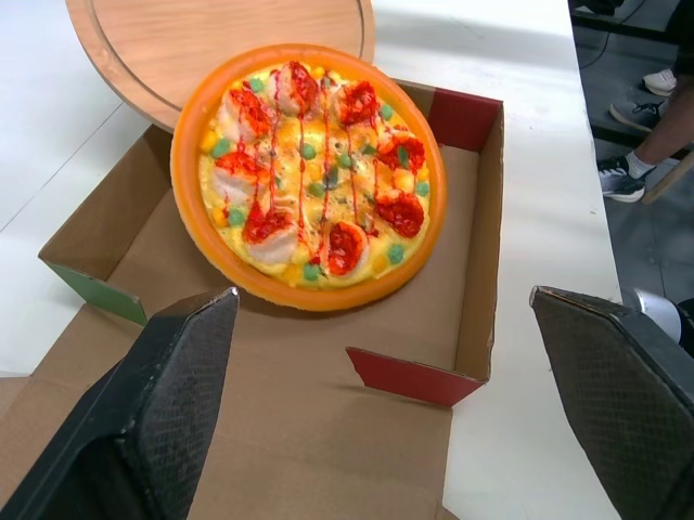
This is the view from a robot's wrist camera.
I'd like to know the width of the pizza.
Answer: Roughly 13.9 cm
